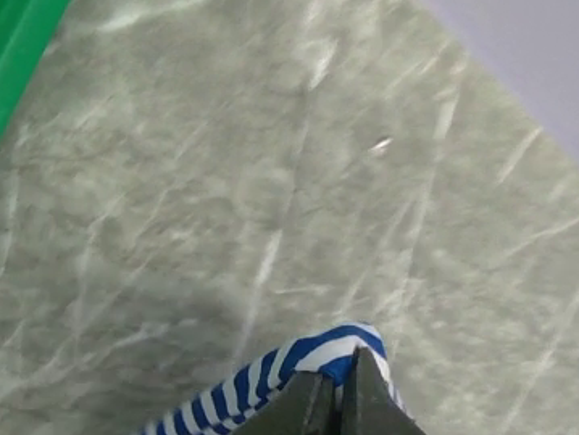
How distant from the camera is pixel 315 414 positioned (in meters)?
0.098

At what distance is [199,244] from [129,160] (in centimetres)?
5.2

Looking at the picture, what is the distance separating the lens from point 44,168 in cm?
28.8

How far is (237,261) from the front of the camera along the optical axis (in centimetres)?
33.7

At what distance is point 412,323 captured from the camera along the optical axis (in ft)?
1.329

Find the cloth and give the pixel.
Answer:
(250, 382)

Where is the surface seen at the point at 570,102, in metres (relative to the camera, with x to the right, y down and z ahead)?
(0.192, -0.079, 0.420)

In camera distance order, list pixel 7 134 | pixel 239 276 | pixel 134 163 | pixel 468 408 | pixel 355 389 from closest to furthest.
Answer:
pixel 355 389, pixel 7 134, pixel 134 163, pixel 239 276, pixel 468 408

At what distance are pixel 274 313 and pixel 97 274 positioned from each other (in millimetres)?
97

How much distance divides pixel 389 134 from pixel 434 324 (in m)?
0.132

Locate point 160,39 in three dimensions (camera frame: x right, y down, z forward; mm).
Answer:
(-58, -81, 311)

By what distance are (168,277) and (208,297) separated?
0.024 m

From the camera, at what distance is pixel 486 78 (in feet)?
1.402

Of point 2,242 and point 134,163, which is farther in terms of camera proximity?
point 134,163

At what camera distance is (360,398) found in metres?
0.104

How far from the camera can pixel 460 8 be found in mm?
386

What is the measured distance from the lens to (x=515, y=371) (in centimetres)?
46.6
